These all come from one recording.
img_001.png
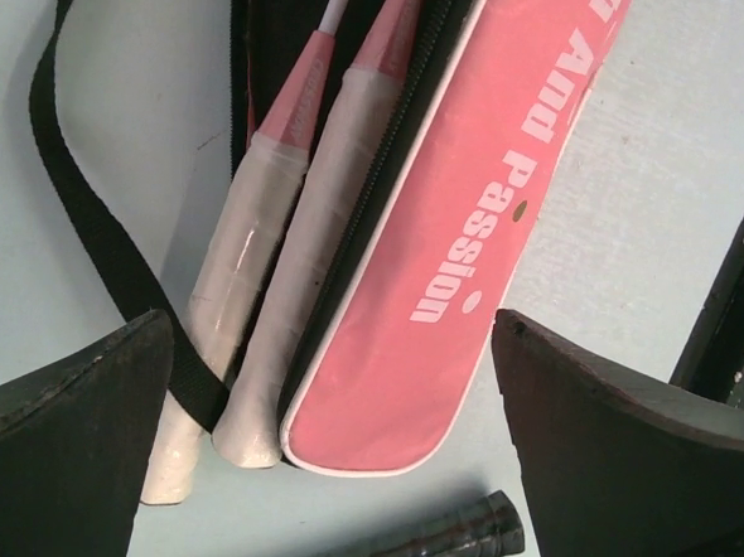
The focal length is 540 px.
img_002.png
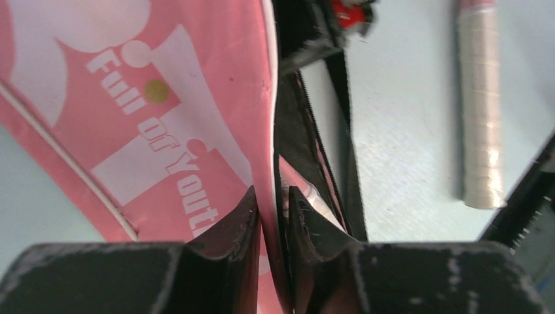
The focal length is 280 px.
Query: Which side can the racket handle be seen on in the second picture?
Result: right
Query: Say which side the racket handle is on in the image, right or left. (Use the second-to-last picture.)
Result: left
